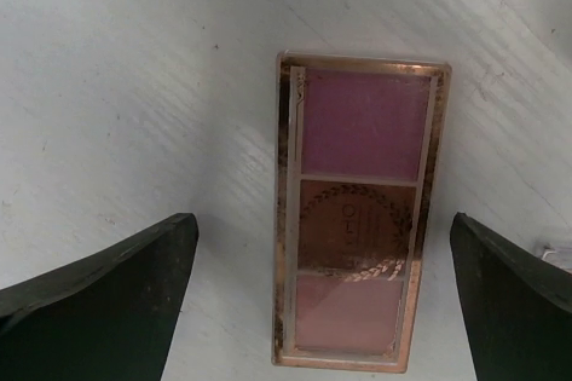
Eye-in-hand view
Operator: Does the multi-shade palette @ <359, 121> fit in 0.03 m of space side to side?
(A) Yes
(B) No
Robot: (B)
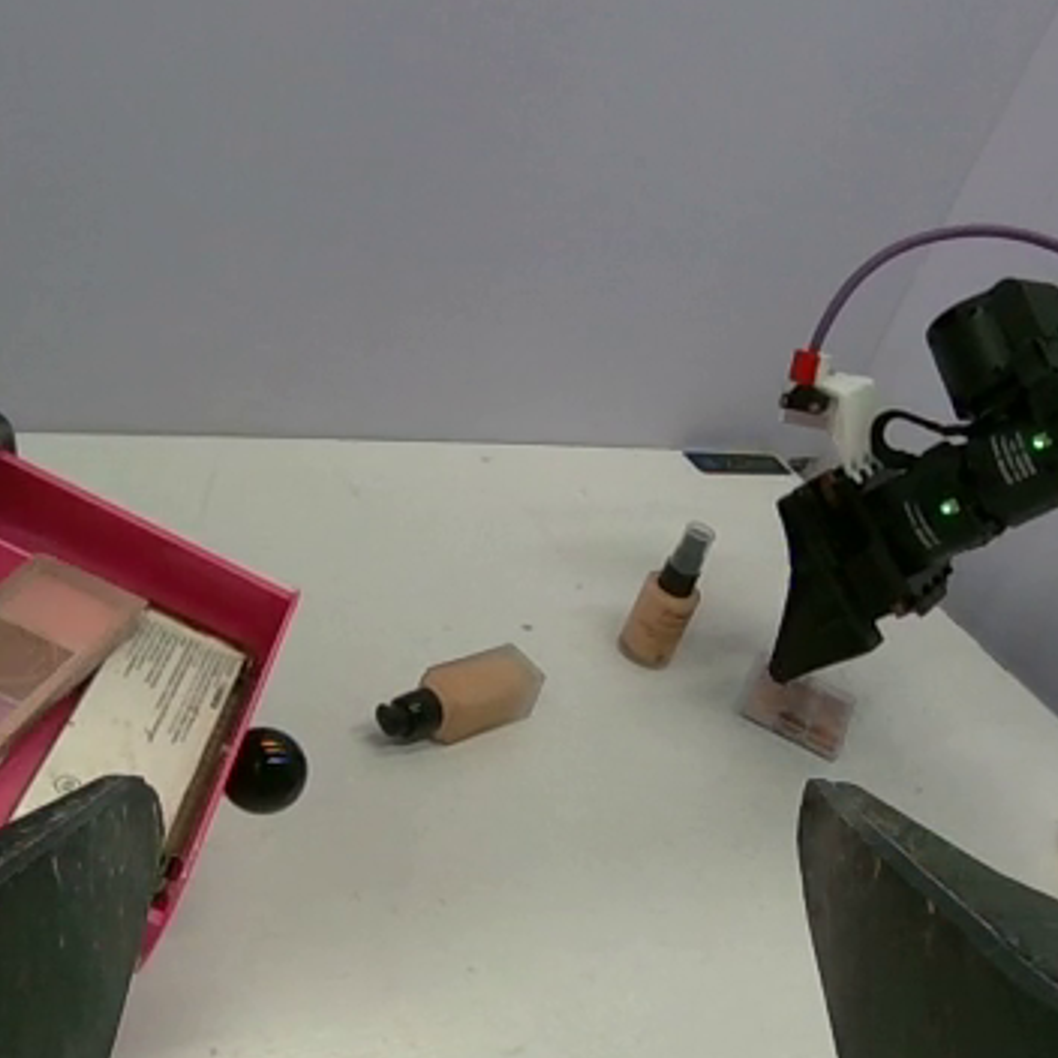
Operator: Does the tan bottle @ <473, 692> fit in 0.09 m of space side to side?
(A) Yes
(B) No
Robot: (A)
